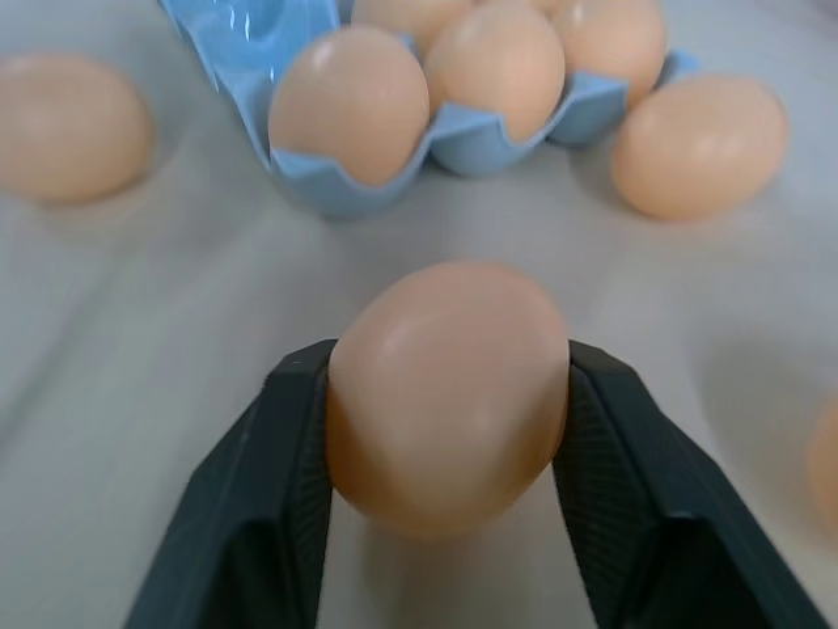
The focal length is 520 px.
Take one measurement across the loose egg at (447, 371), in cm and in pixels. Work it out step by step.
Physical size: about 4.4 cm
Opposite edges: (447, 264), (447, 535)
Size in the image = 535 - 264 = 271 px
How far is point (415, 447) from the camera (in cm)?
7.3
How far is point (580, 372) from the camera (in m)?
0.08
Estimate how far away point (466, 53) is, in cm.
13.2
